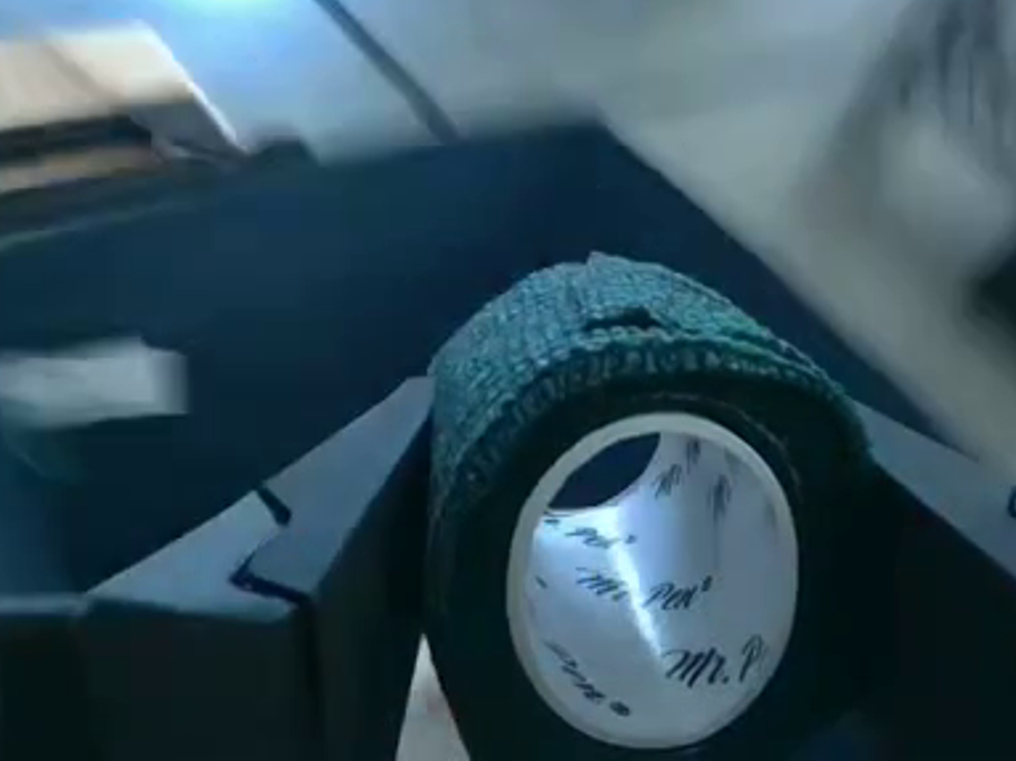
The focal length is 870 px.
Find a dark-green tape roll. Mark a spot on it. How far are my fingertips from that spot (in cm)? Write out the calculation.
Where the fingertips would meet: at (635, 429), depth ≈ 10.9 cm
Dark-green tape roll: at (651, 619), depth ≈ 9.1 cm
Forward = object depth - fingertip depth = 9.1 - 10.9 = -1.8 cm
Right of the fingertips ≈ 0.0 cm
Down from the fingertips ≈ 1.7 cm
Straight-line distance = sqrt(forward^2 + right^2 + down^2) = sqrt((-1.8)^2 + 0.0^2 + 1.7^2) = 2.5 cm
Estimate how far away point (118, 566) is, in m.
0.382
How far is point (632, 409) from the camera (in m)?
0.077
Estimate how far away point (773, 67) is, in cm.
323.9
